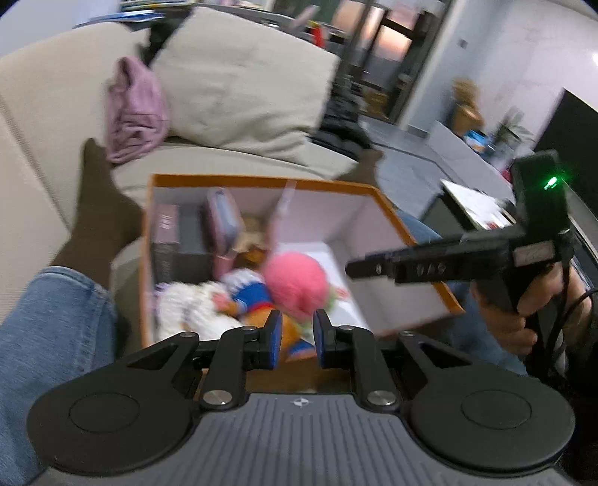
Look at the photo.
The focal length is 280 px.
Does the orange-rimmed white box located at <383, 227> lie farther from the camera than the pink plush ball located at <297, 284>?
Yes
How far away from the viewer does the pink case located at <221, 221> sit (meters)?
Roughly 0.271 m from the viewpoint.
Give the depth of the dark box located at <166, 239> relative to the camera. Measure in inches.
About 9.7 in from the camera.
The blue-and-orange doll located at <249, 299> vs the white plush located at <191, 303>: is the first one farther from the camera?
Yes
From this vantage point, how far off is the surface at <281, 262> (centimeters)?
It's 30.9 cm away.
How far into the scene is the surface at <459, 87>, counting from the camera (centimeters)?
It's roughly 216.5 cm from the lens.
